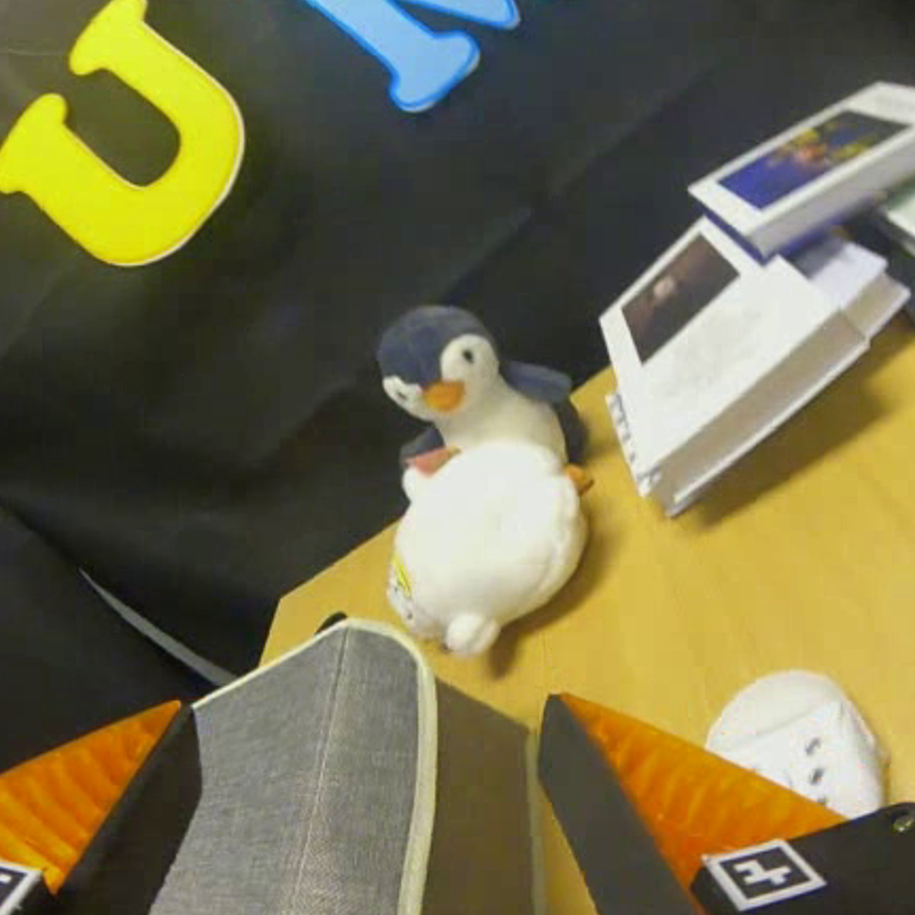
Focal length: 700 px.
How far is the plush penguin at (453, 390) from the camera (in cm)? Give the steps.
Actual size ≈ 16.3 cm
Edges: (383, 384), (569, 402)
Size in pixels = √((569 - 383)² + (402 - 384)²) = 187 px
Distance = focal length × actual size / size in pixels = 700 × 16.3 / 187 = 61.0 cm
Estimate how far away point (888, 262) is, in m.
0.381
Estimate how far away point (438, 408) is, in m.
0.591
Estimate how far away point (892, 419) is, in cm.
34.9
